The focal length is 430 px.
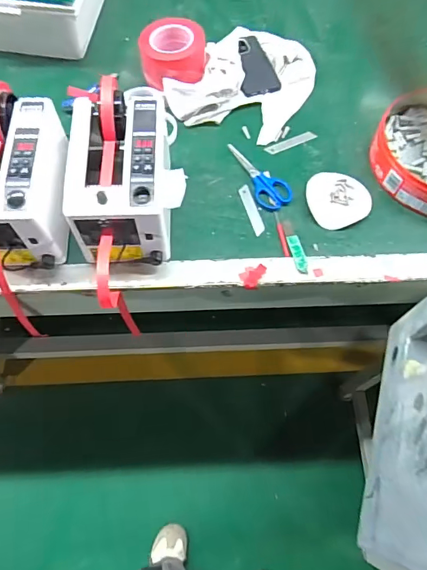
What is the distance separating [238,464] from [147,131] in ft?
3.166

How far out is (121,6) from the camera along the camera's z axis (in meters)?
0.951

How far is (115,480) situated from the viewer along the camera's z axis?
1.152 metres

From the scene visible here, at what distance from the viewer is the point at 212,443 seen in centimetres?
121.6

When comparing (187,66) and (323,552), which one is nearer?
(187,66)

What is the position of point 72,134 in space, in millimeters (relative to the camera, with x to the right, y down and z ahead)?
(-203, -217, 618)

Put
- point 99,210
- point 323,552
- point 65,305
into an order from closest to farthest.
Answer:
1. point 99,210
2. point 65,305
3. point 323,552

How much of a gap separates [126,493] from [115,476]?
54 millimetres

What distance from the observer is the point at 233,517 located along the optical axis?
46.27 inches

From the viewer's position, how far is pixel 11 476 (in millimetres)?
1102

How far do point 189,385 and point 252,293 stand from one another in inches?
24.32

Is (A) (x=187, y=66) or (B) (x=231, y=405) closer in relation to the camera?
(A) (x=187, y=66)

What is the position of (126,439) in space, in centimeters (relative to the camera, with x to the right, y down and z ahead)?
(-23.8, 42.2, 116.9)

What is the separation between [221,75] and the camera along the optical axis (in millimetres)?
808

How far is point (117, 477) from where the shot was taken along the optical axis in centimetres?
115.5

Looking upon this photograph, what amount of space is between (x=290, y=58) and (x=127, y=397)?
90.5 cm

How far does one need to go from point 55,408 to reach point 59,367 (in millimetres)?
201

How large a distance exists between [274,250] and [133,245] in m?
0.227

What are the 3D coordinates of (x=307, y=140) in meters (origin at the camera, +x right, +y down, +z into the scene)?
(0.172, -0.264, 0.783)

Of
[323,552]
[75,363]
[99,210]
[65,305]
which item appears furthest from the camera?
[75,363]

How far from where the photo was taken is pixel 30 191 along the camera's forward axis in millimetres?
581

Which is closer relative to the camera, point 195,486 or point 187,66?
point 187,66

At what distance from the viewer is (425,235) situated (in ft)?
2.337
